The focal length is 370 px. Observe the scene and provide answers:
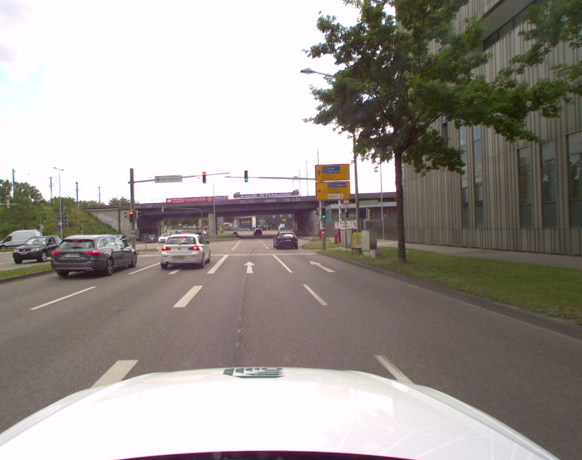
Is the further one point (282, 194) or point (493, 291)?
point (282, 194)

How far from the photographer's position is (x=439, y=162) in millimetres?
16668

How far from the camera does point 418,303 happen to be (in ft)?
25.8

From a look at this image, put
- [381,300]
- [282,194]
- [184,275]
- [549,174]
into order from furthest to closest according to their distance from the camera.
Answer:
[282,194] > [549,174] > [184,275] > [381,300]

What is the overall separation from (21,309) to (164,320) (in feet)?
10.7

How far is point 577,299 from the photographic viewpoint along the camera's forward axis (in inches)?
286

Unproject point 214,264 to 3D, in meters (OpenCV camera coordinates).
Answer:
(-3.56, 1.55, 16.22)

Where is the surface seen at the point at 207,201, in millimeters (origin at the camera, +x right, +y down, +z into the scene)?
(-15895, -5233, 66599)

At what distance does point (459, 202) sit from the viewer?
2346cm

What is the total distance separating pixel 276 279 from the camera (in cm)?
1136

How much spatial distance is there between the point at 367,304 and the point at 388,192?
61601 millimetres

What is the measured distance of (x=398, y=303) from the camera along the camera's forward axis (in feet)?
25.4

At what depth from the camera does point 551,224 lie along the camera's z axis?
16.9 meters

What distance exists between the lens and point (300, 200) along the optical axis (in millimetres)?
66703

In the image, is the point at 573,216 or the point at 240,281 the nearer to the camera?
the point at 240,281

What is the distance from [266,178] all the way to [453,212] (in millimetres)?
12491

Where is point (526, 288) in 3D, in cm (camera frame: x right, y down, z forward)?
(500, 124, 861)

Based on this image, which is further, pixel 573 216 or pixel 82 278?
pixel 573 216

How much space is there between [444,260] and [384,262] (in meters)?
2.57

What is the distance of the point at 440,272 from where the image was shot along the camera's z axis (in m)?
11.9

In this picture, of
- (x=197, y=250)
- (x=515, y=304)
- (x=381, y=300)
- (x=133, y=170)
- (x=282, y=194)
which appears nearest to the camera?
(x=515, y=304)

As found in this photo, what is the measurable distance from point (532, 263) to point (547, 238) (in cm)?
507

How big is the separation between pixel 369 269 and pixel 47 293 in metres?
10.6
